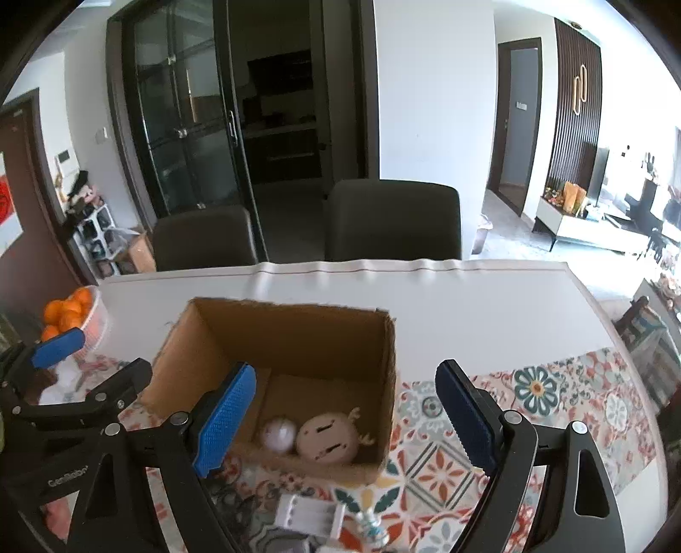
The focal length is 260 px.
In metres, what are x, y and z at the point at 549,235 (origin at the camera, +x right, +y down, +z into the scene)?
(2.124, -0.593, 2.066)

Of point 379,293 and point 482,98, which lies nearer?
point 379,293

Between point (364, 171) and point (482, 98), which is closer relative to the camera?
point (482, 98)

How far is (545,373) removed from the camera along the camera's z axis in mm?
330

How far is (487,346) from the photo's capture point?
1.279ft

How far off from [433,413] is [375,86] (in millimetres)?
1261

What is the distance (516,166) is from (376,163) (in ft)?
9.106

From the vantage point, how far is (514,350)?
37.5 centimetres

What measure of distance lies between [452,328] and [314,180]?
308.7cm

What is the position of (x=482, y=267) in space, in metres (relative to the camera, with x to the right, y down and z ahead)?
(0.317, -0.059, 0.546)

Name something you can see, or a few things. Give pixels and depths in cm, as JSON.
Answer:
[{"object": "white block", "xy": [309, 515], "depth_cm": 21.8}, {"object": "open cardboard box", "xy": [298, 336], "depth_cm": 29.8}, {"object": "white ball", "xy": [279, 434], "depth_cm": 27.3}]

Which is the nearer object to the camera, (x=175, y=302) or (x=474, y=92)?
(x=175, y=302)

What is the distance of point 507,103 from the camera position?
223.7 cm

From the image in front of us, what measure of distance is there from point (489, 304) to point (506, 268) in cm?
15.2

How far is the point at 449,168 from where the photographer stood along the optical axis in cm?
118.9

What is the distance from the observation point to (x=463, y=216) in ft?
4.519

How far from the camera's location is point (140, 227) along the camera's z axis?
1.399 m

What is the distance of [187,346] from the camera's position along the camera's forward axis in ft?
0.875
